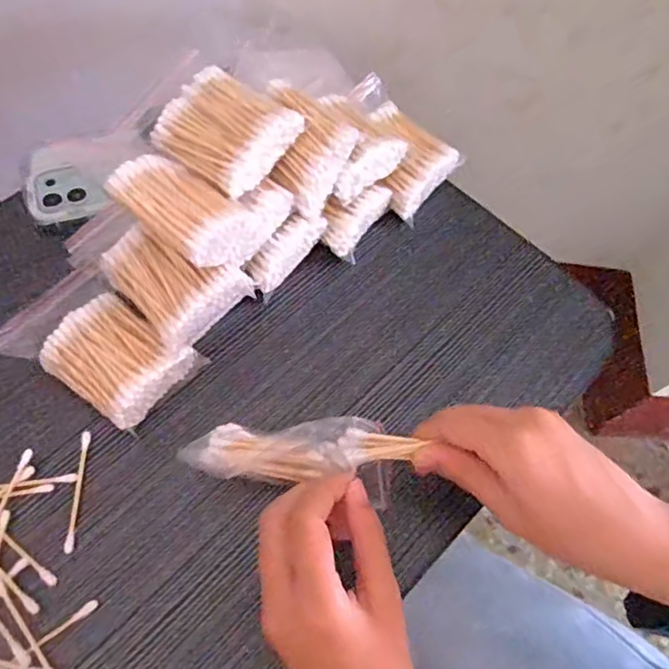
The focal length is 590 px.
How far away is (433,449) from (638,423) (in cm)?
70.4

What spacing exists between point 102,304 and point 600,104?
0.512m

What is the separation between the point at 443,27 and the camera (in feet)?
1.740

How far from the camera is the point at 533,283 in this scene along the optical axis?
42.8cm

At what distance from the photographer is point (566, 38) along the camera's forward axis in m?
0.526

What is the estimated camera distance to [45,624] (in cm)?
31.3

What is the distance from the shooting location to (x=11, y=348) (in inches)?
14.07

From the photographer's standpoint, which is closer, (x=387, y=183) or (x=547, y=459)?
(x=547, y=459)

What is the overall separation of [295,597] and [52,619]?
145mm

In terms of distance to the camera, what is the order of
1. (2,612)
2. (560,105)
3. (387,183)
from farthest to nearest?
(560,105) → (387,183) → (2,612)

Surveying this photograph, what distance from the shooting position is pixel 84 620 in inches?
12.55

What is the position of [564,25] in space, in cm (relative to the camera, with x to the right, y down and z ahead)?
(20.0, -26.9, 51.4)

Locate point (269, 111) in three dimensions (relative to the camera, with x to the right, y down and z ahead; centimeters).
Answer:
(-3.9, -13.3, 35.2)

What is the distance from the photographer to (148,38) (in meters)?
0.711

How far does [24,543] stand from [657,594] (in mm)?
327

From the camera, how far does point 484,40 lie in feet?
1.762

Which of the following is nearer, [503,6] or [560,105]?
[503,6]

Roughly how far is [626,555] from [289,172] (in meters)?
0.285

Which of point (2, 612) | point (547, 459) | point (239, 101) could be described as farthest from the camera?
point (239, 101)

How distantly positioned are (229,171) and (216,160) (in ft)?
0.049

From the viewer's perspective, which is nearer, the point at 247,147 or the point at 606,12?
the point at 247,147

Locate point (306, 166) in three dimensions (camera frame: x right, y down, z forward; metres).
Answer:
(-0.018, -0.106, 0.373)

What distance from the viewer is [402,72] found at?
56.4 cm
